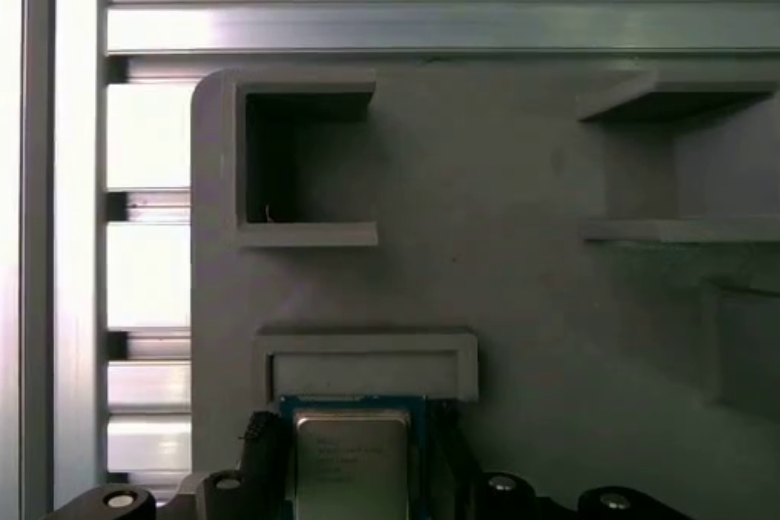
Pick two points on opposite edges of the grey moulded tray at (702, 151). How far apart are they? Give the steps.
True size: about 3.8 cm
Edges: (693, 74), (693, 241)
Size in pixels = 241 - 74 = 167 px
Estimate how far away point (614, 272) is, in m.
0.168
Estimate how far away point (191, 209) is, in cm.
17.0
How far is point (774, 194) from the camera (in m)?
0.133
